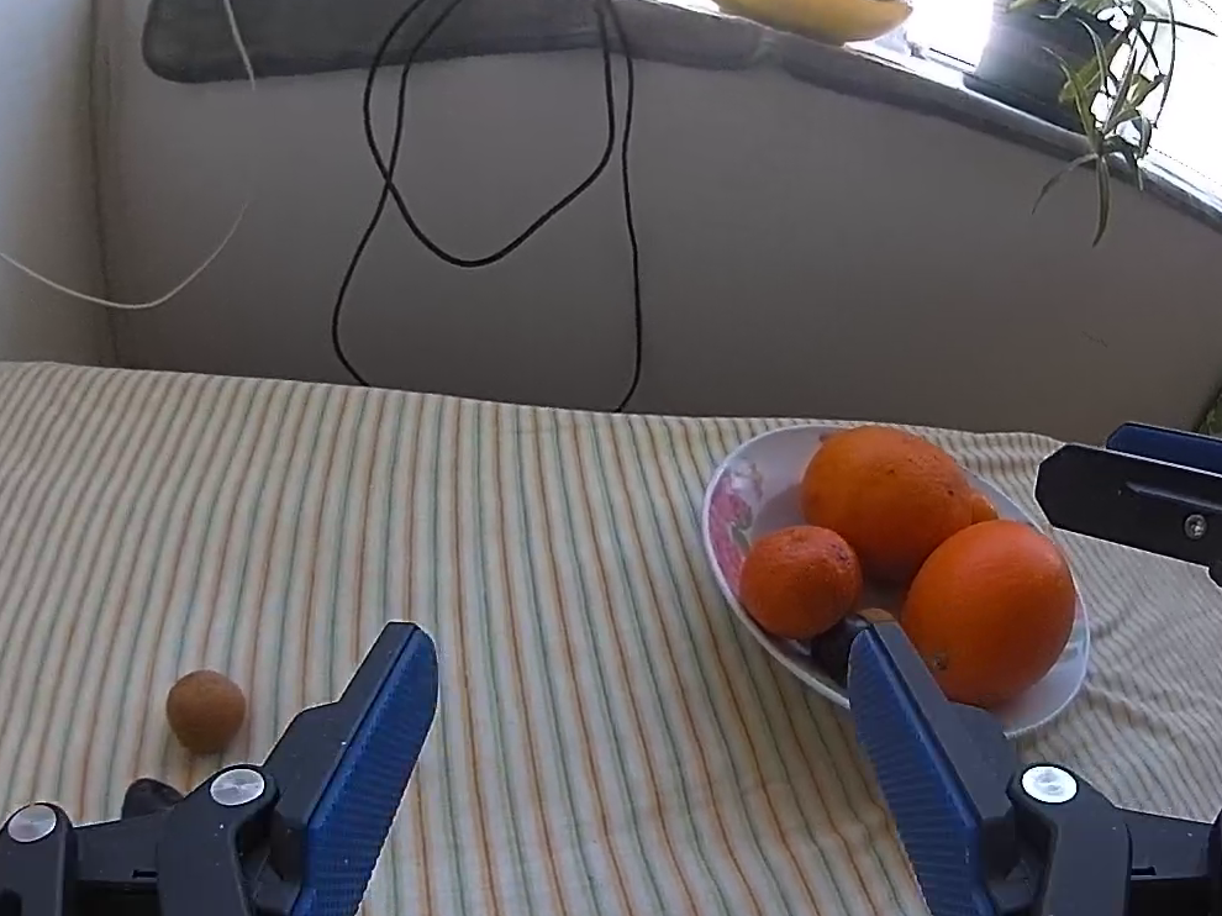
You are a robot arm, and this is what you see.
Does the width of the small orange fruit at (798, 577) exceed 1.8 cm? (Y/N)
Y.
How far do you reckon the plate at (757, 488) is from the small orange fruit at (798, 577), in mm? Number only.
91
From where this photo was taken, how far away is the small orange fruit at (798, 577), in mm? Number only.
233
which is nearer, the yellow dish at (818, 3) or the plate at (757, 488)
plate
